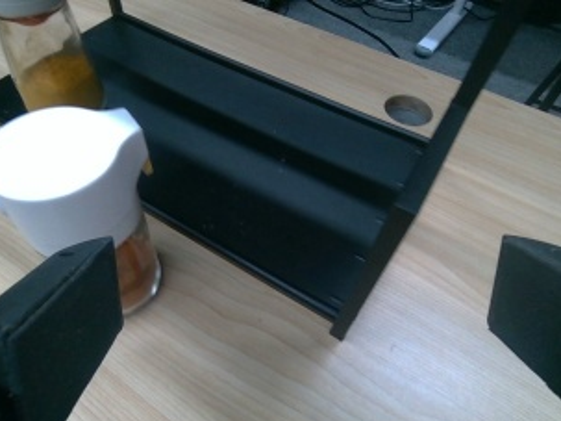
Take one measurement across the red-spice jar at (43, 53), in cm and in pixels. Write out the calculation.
True size: about 5.5 cm
Endpoints: (10, 67), (80, 38)
Size in the image = sqrt((80 - 10)^2 + (67 - 38)^2) = 76 px
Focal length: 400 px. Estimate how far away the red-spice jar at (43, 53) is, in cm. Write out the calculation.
Depth = focal length * true size / size in the image = 400 * 5.5 / 76 = 28.9 cm
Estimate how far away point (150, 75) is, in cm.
40.5
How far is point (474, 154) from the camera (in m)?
0.38
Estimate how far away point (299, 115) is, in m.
0.38
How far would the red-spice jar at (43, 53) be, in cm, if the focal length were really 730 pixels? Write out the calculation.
Depth = focal length * true size / size in the image = 730 * 5.5 / 76 = 52.8 cm
